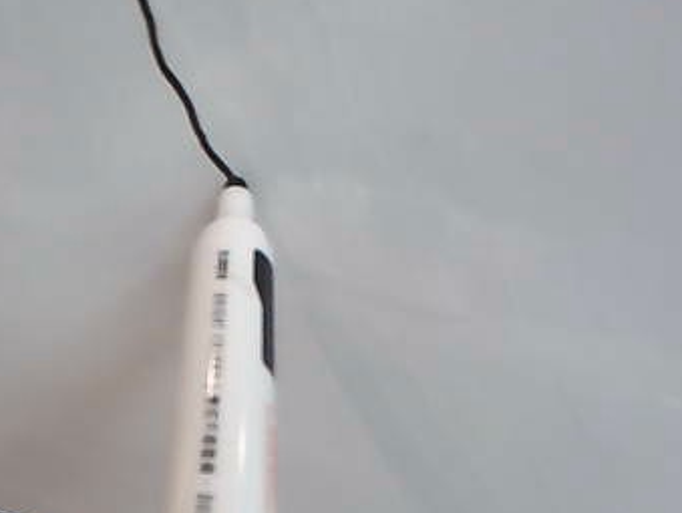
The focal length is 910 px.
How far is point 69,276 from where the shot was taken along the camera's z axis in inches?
8.01

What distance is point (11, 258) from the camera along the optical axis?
0.686 ft

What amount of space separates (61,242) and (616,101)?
12.0 cm

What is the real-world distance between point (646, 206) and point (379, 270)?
48 mm

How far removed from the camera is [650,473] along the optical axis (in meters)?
0.164

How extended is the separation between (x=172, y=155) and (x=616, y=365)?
94 millimetres

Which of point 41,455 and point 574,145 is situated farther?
point 41,455

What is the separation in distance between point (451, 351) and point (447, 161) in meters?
0.036

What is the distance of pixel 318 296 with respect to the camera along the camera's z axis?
0.589ft

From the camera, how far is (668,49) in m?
0.146

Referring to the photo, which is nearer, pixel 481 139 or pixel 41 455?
pixel 481 139

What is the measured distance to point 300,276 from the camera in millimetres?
180

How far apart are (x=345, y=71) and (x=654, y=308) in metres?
0.067

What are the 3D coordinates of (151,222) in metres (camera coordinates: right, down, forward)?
(-0.040, -0.007, 0.190)

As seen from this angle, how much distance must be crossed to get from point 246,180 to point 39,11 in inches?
2.24

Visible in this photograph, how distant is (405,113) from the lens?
16.4 centimetres

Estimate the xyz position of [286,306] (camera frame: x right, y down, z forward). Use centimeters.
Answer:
(-1.1, 1.0, 18.3)

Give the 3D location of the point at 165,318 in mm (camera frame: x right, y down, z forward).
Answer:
(-38, 13, 195)

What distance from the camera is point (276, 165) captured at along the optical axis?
6.92 inches

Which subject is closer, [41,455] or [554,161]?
[554,161]

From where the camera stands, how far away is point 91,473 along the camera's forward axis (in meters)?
0.215
